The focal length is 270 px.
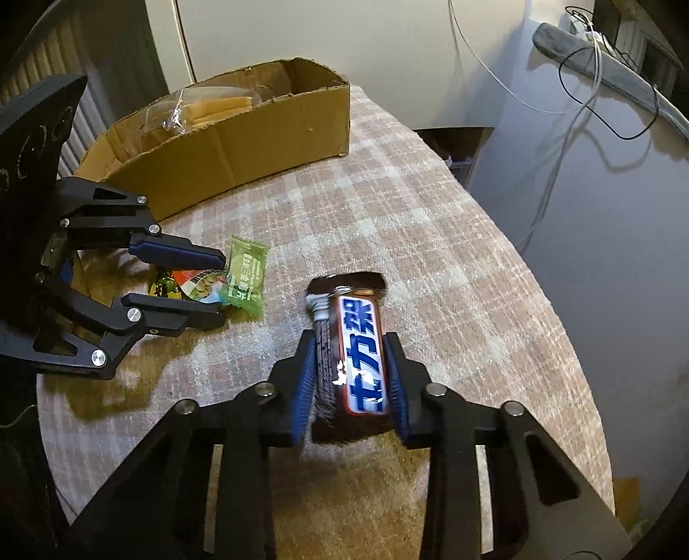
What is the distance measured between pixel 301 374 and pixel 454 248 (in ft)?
0.39

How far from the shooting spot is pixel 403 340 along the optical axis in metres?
0.13

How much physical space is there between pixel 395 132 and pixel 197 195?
18.6cm

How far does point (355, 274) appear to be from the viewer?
0.438ft

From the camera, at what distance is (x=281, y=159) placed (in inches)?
7.34

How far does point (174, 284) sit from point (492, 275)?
0.634 ft

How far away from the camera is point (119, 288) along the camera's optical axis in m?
0.14

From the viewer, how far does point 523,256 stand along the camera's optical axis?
557mm

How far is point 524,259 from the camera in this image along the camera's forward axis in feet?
1.82

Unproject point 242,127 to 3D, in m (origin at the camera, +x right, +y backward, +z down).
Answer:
(-0.068, -0.148, -0.096)

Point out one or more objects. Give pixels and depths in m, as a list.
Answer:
- checked cloth [388,194]: 0.182 m
- blue-and-white label [355,349]: 0.106 m

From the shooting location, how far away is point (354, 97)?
280mm

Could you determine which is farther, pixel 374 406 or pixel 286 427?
pixel 374 406

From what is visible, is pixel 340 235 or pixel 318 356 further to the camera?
pixel 340 235

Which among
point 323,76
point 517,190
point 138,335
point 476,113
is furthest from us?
point 517,190

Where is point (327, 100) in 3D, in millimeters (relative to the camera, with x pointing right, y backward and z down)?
(-12, -161, -123)

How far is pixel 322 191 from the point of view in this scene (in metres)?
0.18

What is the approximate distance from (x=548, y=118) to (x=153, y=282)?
2.160 ft
